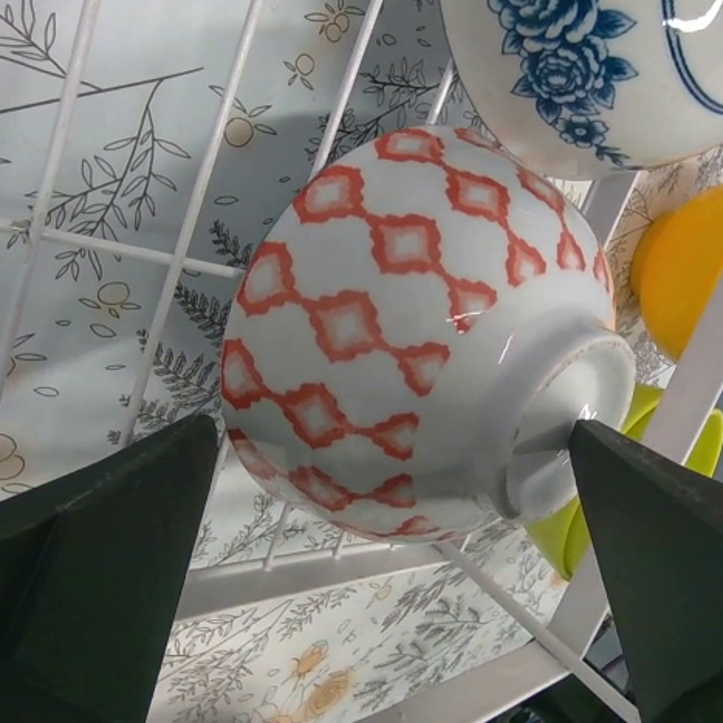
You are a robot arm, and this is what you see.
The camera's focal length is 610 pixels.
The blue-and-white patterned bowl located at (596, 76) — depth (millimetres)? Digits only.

129

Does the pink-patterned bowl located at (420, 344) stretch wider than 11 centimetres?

no

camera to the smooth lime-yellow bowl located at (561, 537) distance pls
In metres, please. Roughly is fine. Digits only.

0.28

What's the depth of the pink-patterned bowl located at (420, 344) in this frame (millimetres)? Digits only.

119

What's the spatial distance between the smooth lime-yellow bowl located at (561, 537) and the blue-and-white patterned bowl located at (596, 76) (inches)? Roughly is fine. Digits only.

8

